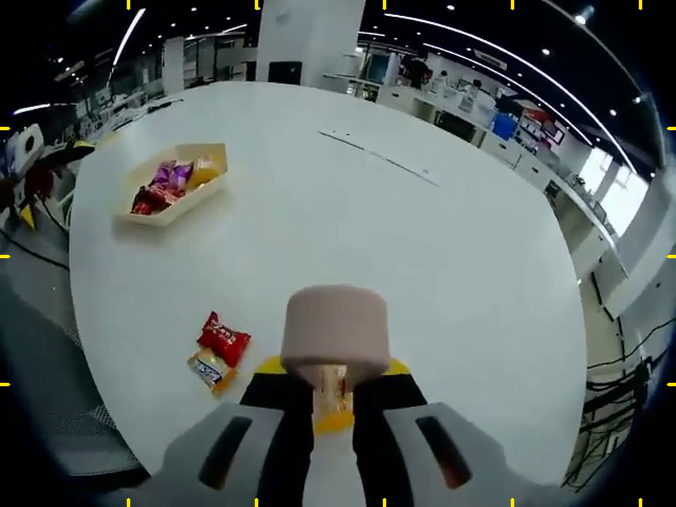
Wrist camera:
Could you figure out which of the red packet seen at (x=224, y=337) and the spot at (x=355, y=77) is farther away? The spot at (x=355, y=77) is the more distant one.
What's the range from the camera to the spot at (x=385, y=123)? Looks like 62.6 cm.
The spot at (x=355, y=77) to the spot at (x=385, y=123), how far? About 211.8 cm apart.
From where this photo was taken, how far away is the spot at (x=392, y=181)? The spot at (x=392, y=181) sits about 36.2 cm away.
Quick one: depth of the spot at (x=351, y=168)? Depth: 36.7 cm.
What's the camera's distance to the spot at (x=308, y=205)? Estimated at 28.4 cm.
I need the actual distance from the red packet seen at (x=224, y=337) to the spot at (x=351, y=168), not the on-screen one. roughly 32.6 cm
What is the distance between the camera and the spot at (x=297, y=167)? The spot at (x=297, y=167) sits about 34.5 cm away.
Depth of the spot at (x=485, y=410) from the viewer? The depth is 13.9 cm.
